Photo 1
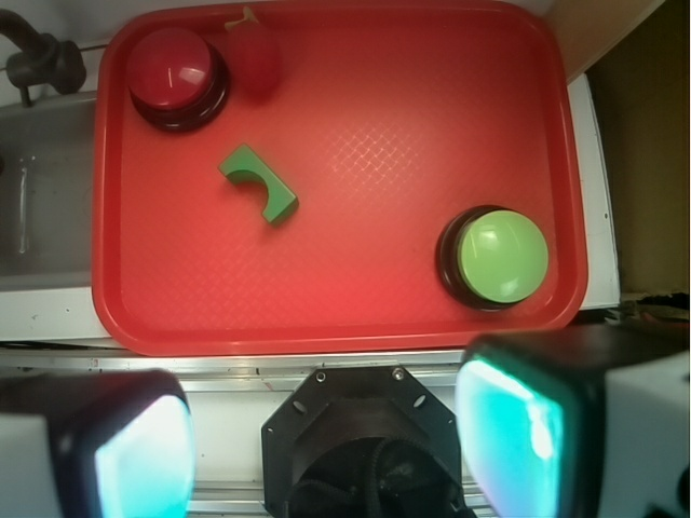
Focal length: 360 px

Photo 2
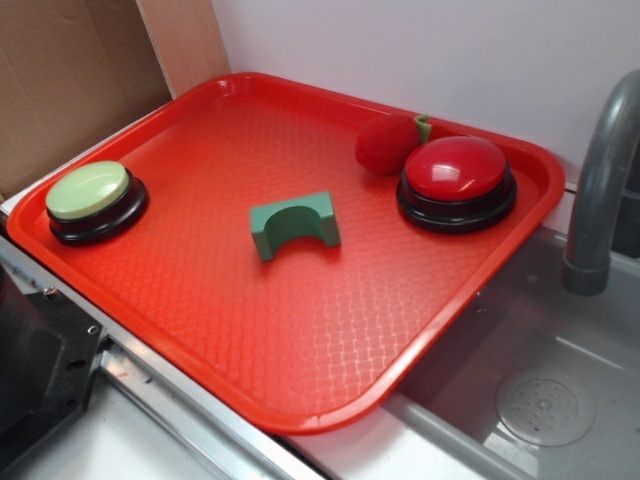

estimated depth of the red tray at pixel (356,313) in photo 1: 0.296 m
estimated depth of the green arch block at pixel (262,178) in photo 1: 0.278 m
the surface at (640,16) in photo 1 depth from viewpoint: 0.212 m
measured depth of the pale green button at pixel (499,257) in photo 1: 0.262 m
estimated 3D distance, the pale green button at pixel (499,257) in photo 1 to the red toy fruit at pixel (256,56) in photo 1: 0.247 m
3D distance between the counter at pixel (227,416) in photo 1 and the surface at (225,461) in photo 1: 0.038 m
